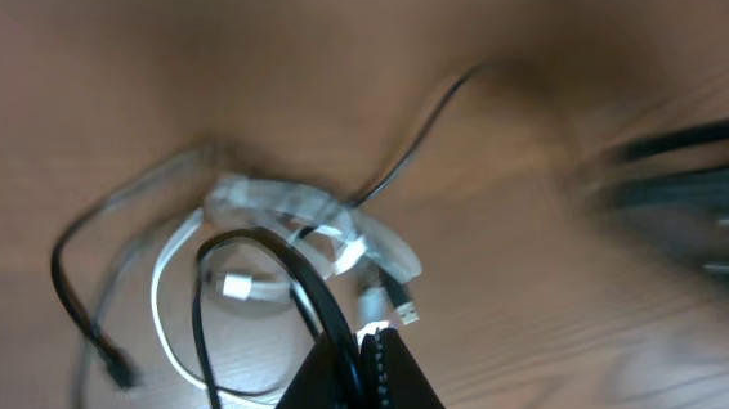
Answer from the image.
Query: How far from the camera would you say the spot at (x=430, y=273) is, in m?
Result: 0.332 metres.
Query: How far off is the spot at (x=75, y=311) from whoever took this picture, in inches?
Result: 10.0 inches.
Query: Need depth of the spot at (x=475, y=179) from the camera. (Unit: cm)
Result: 34.9 centimetres.
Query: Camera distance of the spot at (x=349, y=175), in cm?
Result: 31.5 centimetres.
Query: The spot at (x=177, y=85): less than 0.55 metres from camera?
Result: Yes.
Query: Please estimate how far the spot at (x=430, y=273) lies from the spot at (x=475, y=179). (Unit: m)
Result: 0.087 metres.
